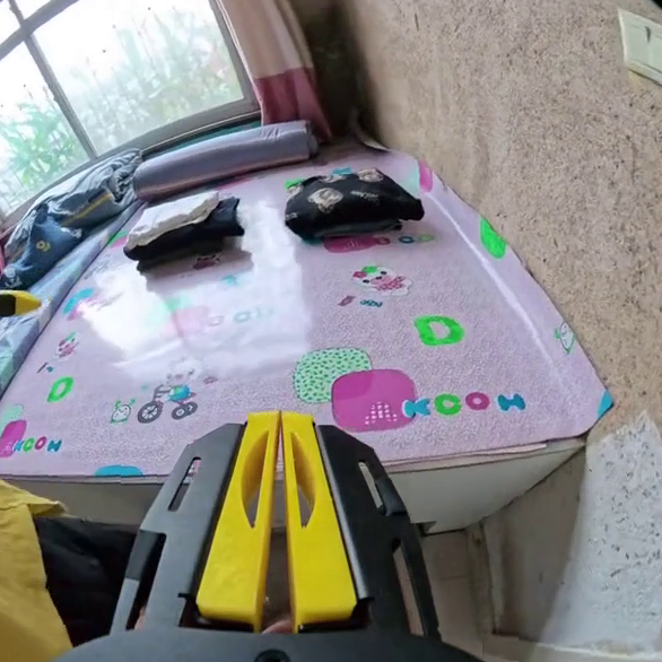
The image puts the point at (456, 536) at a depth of 0.770 meters.
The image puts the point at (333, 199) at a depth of 0.779 meters.
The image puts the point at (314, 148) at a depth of 1.430 meters.
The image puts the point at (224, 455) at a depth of 0.085 meters.
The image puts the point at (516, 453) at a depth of 0.343 meters.
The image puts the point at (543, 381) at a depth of 0.416 meters.
